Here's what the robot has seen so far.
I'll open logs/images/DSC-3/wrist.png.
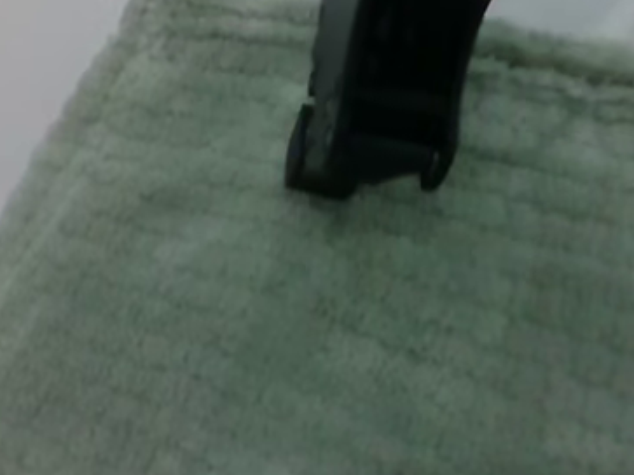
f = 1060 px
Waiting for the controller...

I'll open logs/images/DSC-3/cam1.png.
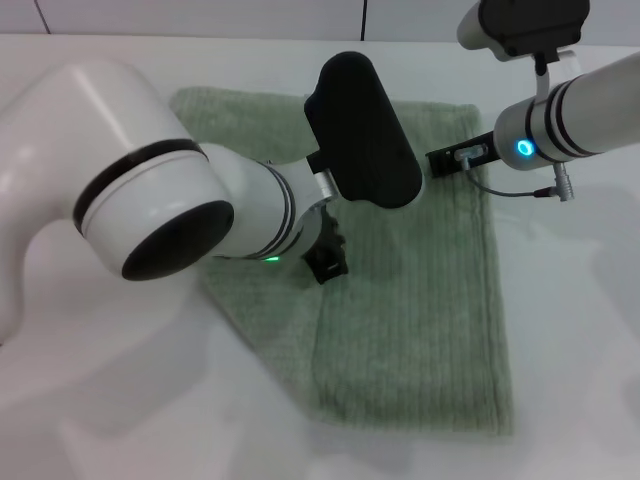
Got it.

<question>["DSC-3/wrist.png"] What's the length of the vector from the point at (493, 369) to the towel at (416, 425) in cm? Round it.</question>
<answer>2 centimeters</answer>
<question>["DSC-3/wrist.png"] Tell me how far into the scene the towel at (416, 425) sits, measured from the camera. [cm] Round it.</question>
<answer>24 centimeters</answer>
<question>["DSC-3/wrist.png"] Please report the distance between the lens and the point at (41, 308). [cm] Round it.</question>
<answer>30 centimeters</answer>
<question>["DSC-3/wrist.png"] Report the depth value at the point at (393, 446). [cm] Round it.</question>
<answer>24 centimeters</answer>
